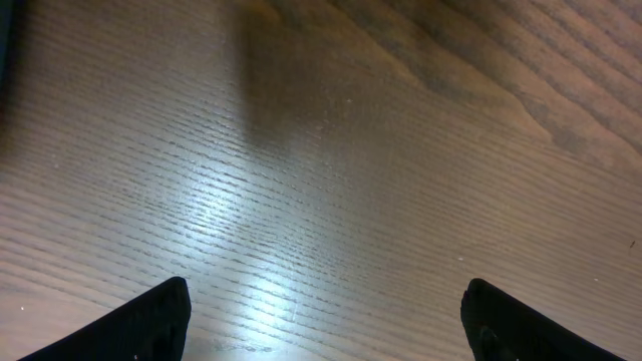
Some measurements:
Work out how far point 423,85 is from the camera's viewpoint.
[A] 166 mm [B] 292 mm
A

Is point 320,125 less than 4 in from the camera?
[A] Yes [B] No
B

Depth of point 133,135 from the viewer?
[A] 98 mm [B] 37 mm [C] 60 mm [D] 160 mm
D

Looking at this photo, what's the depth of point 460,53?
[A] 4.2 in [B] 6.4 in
B

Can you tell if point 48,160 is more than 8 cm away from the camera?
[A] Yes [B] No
A

